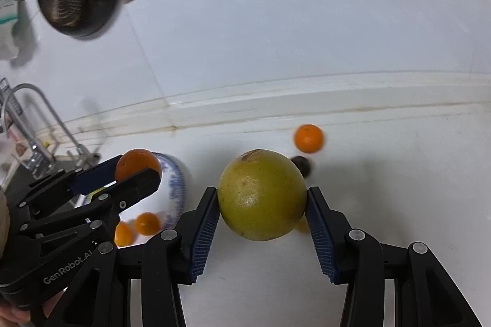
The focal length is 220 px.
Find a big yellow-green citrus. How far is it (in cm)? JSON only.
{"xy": [262, 194], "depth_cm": 9.9}
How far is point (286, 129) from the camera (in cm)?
35.0
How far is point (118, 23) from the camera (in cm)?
27.9
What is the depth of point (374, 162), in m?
0.270
